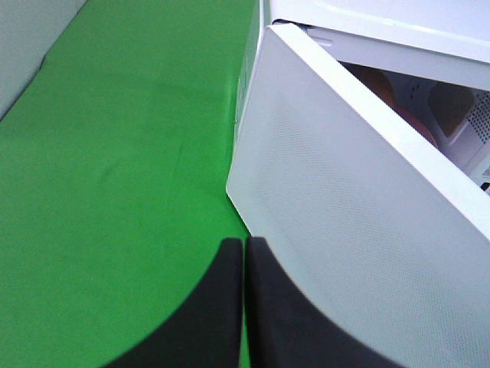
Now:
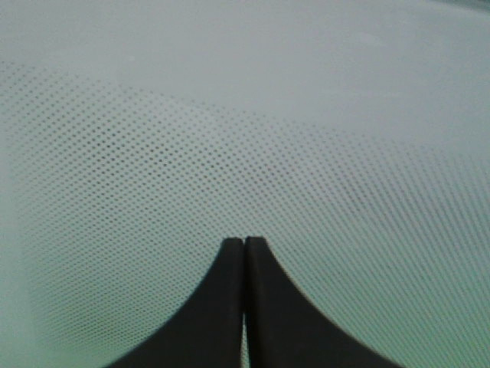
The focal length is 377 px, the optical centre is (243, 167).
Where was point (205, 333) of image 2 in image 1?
on the gripper
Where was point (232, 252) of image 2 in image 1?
on the gripper
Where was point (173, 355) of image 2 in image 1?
on the gripper
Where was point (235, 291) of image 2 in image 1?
on the gripper
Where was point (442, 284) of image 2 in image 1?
out of view
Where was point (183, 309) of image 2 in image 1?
on the gripper
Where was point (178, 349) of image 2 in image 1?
on the gripper
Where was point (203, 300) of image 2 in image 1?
on the gripper
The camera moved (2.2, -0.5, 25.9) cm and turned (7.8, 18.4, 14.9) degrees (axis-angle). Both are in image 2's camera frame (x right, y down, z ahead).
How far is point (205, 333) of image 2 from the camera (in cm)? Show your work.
Same point in image 1: it moves with the camera, so can't triangulate
Depth by eye ≈ 6.9 cm
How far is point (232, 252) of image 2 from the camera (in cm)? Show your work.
Same point in image 1: it moves with the camera, so can't triangulate
Depth by eye ≈ 10.5 cm
